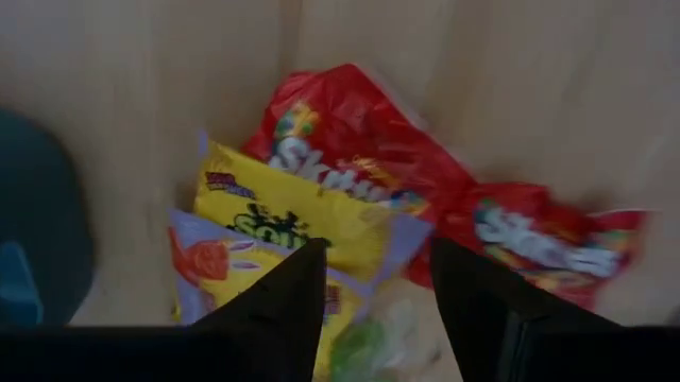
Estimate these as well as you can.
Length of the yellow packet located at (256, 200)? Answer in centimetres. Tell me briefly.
I'd say 6.7 cm.

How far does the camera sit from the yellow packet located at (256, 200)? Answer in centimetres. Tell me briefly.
10.9 cm, roughly.

